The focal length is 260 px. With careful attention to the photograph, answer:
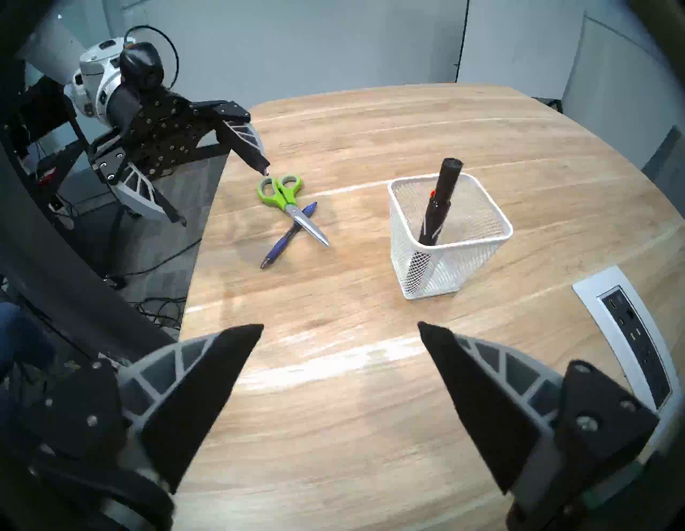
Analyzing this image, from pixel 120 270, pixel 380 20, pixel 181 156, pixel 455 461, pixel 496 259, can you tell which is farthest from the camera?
pixel 380 20

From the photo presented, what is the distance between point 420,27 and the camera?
156.1cm

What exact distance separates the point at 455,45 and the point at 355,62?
0.78 metres

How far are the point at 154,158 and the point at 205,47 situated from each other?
184.6cm

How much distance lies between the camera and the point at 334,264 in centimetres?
33.8

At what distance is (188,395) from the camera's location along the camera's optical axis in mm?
63

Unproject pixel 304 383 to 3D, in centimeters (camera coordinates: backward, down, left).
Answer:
(-24.7, 12.2, 3.3)

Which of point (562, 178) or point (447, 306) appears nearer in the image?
point (447, 306)

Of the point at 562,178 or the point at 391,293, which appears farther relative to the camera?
the point at 562,178

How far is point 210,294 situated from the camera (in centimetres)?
31.5

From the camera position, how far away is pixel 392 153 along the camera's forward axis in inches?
19.87

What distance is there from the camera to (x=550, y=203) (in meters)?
0.40

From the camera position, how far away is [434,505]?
17.5cm

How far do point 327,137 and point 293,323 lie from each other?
0.43 m

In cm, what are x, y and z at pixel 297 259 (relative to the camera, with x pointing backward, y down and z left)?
(-34.5, 0.1, 5.5)

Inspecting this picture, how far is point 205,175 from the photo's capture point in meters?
1.80

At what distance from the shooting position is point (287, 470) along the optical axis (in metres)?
0.20

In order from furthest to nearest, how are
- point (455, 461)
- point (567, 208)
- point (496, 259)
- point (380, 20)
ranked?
1. point (380, 20)
2. point (567, 208)
3. point (496, 259)
4. point (455, 461)

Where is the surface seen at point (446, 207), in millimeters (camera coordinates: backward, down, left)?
(-206, -41, -87)

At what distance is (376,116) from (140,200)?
59.3cm

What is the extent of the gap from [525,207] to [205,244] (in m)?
0.50

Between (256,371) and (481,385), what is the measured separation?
0.24 metres

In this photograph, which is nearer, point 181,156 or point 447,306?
point 181,156
